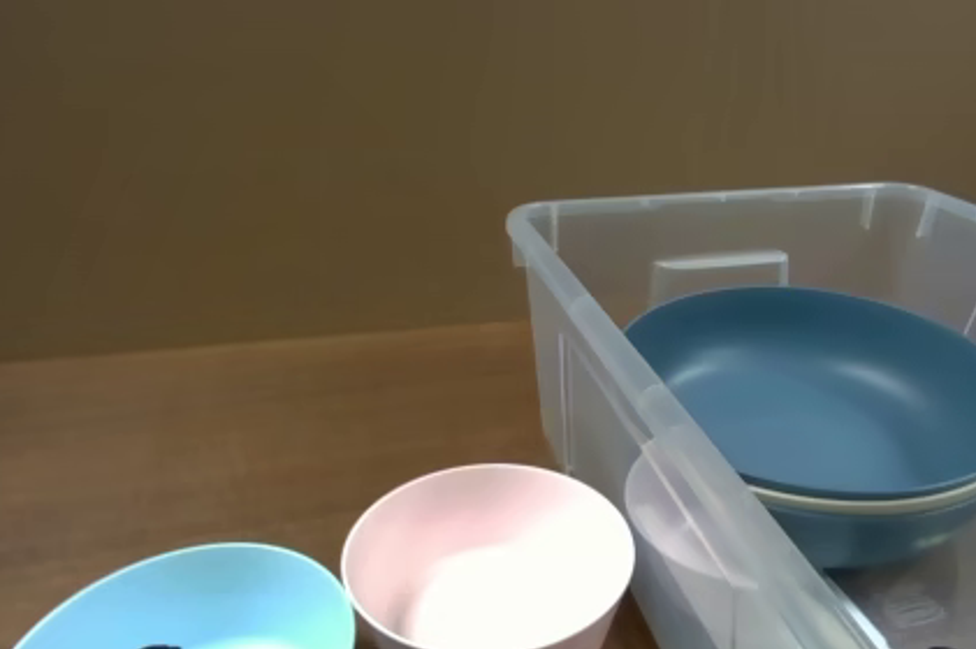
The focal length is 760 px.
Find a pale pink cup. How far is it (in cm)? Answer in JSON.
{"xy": [490, 555], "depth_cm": 35.9}
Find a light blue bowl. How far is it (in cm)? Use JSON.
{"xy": [242, 603], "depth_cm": 31.3}
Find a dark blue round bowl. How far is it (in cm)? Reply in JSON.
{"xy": [849, 402], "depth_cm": 43.0}
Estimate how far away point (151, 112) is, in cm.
49.5
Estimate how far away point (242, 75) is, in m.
0.49
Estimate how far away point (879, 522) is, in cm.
29.9
